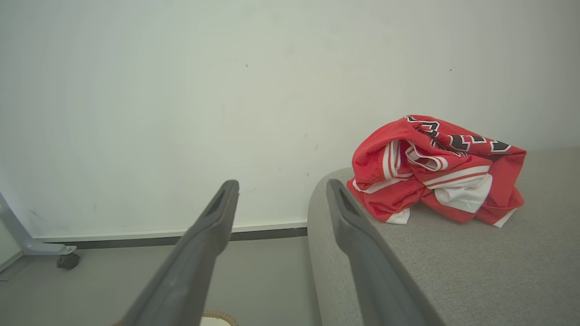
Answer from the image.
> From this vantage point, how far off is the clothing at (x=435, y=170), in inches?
11.3 in
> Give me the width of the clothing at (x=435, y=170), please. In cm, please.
14.3 cm
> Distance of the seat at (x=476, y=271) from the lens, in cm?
24.8 cm
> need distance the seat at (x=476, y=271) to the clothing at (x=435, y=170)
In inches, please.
5.1 in
